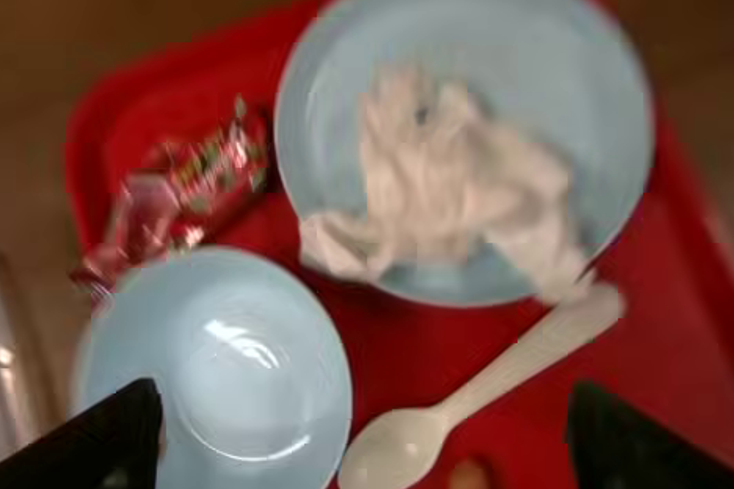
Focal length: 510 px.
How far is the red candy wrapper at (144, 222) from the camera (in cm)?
25.9
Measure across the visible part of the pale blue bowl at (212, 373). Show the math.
Physical span ~ 11.3 cm
Edge pixels: (74, 376), (350, 376)
Span in the image = 350 - 74 = 276 px
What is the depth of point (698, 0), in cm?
27.6
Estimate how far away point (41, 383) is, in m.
0.265
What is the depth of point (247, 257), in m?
0.220
